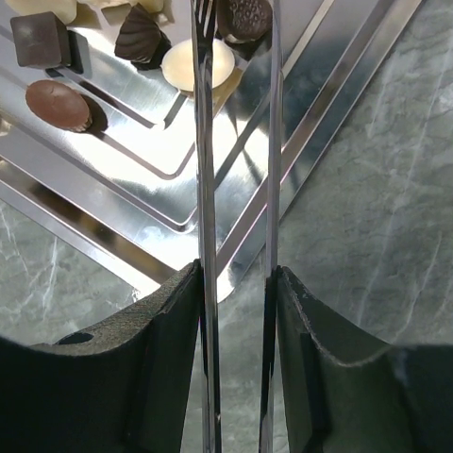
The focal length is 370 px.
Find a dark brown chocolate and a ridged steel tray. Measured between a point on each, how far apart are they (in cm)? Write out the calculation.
Dark brown chocolate: pixel (41, 42), depth ~ 20.4 cm
Ridged steel tray: pixel (110, 189), depth ~ 23.0 cm
Offset across the image ~ 8.4 cm
Depth offset = 23.0 - 20.4 = 2.6 cm
Straight-line distance = sqrt(offset across the image**2 + depth offset**2) = sqrt(8.4**2 + 2.6**2) = 8.8 cm
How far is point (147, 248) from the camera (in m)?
0.232
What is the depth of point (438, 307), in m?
0.220
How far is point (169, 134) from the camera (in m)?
0.223
